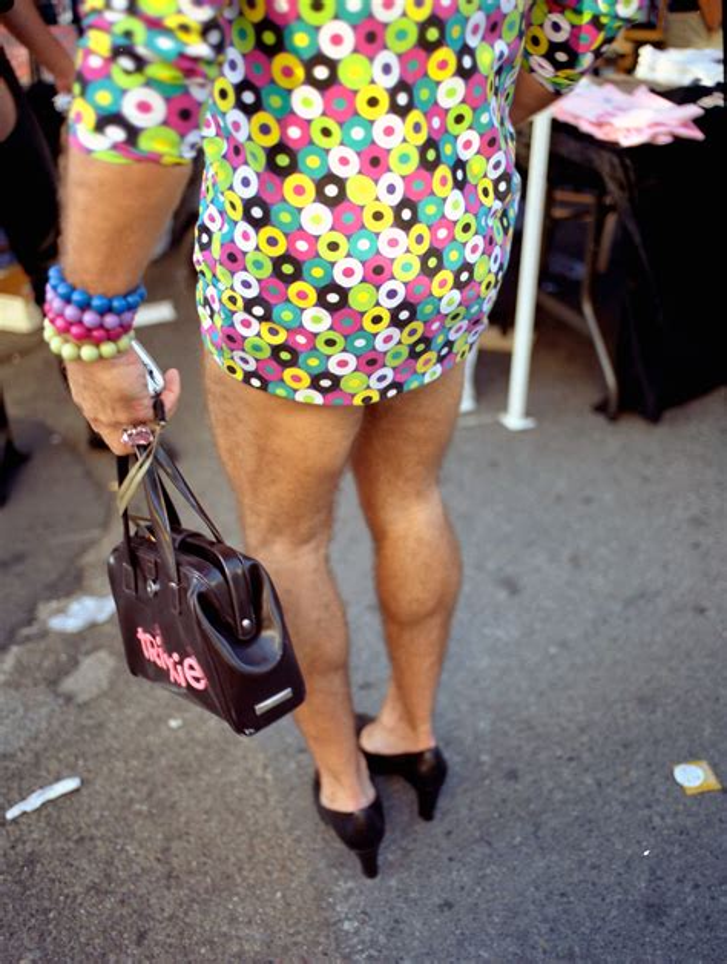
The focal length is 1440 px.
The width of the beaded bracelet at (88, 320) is 0.3 feet.
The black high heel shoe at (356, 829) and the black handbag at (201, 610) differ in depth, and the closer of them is the black handbag.
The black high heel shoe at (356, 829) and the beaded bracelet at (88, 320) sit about 2.5 feet from each other.
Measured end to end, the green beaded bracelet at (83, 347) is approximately 0.3 feet.
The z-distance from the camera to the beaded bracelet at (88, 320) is 4.4 feet.
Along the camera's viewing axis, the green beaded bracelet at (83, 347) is 4.5 feet out.
